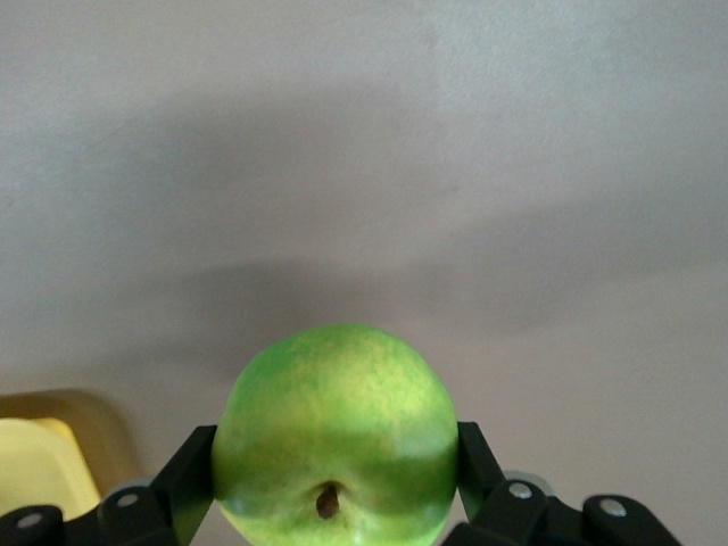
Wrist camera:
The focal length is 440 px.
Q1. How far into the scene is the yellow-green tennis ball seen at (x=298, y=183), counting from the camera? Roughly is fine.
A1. No yellow-green tennis ball visible.

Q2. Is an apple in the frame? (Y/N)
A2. Y.

